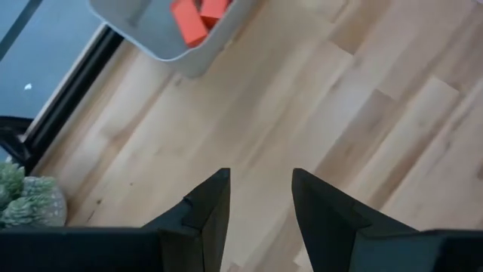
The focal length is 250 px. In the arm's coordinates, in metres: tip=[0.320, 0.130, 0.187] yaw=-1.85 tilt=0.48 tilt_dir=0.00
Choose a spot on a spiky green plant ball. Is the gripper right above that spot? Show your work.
Spiky green plant ball: pixel (23, 200)
Going straight down, the gripper lands at: (275, 170)
Offset right in the image ≈ -0.248 m
Offset up in the image ≈ -0.027 m
Image right, in the arm's axes = (cos(yaw), sin(yaw)) = (cos(-1.85), sin(-1.85)) = (-0.276, -0.961)
Image up, in the arm's axes = (-sin(yaw), cos(yaw)) = (0.961, -0.276)
Move = offset right × image right + offset up × image up = -0.248 × (-0.276, -0.961) + (-0.027) × (0.961, -0.276) = (0.043, 0.246) m
New position = tip + move = (0.320, 0.130) + (0.043, 0.246) = (0.363, 0.376) m
Distance to move = √(0.043² + 0.246²) = 0.250 m
Lined up (within 0.02 m)? 0.250 ≥ 0.02, so no
